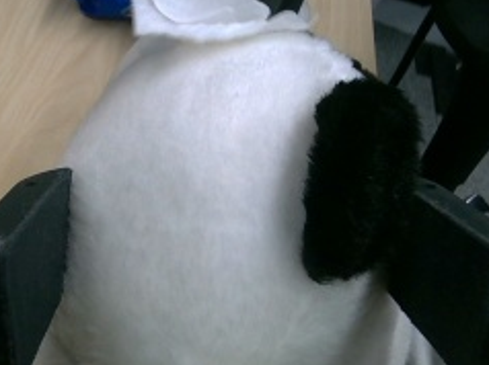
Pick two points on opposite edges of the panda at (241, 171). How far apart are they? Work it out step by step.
True span: about 7.3 cm
Endpoints: (64, 164), (413, 179)
Span in the image = sqrt((413 - 64)^2 + (179 - 164)^2) = 349 px
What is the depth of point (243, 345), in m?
0.085
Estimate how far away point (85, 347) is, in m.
0.098
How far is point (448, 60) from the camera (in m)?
1.489
